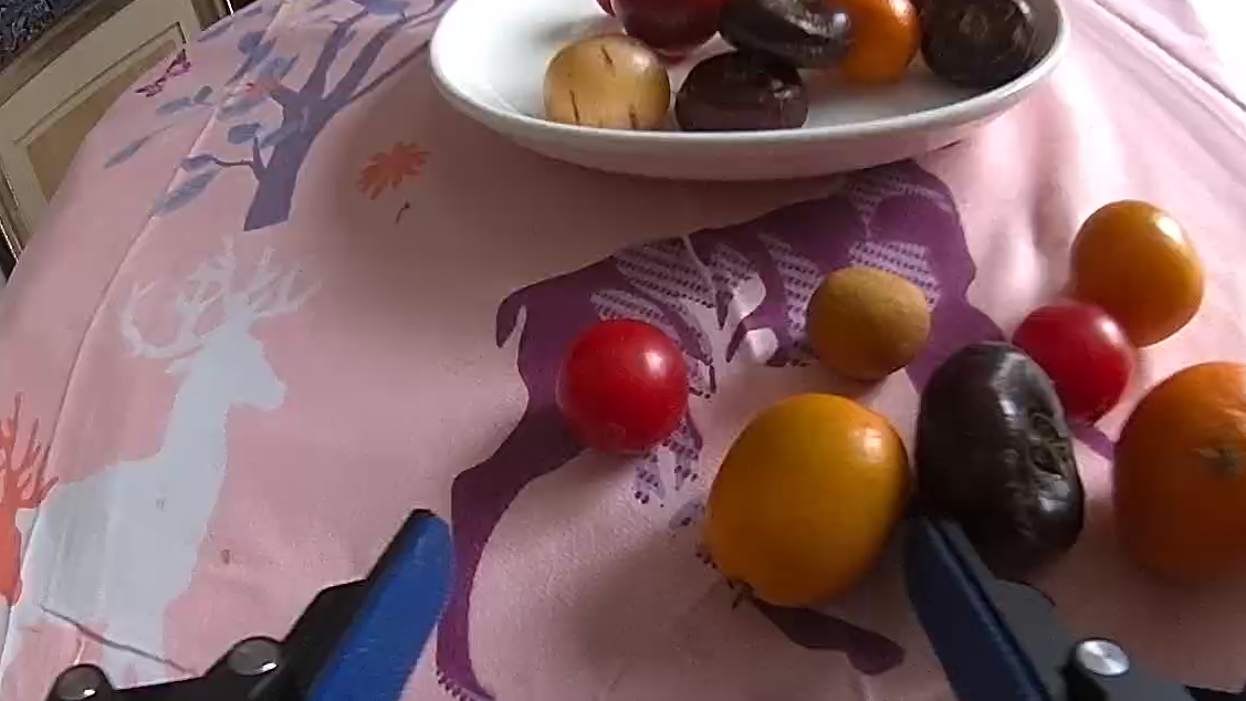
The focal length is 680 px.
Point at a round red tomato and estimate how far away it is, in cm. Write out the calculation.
Location: (624, 385)
Edge pixels: (623, 318), (623, 453)
Apparent size = 453 - 318 = 135 px
Actual size: about 2.9 cm
Depth = focal length * actual size / apparent size = 680 * 2.9 / 135 = 14.6 cm
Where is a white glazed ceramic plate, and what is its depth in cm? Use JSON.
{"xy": [511, 59], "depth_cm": 26.2}
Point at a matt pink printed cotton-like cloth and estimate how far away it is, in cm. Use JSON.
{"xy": [1185, 147], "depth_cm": 19.8}
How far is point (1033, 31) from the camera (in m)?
0.20
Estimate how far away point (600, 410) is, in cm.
13.9
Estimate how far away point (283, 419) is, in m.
0.17
